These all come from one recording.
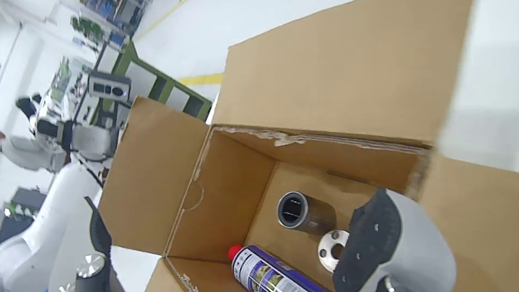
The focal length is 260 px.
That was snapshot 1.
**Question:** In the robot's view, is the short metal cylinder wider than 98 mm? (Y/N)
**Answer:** N.

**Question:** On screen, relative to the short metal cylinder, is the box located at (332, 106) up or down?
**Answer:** up

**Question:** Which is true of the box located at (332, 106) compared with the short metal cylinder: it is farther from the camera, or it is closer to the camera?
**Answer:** closer

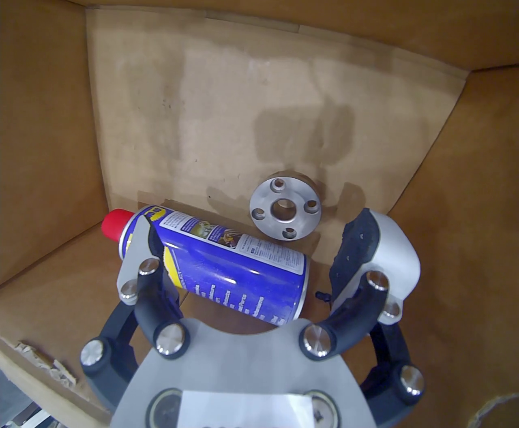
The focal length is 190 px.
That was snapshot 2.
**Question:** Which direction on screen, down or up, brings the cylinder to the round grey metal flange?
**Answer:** up

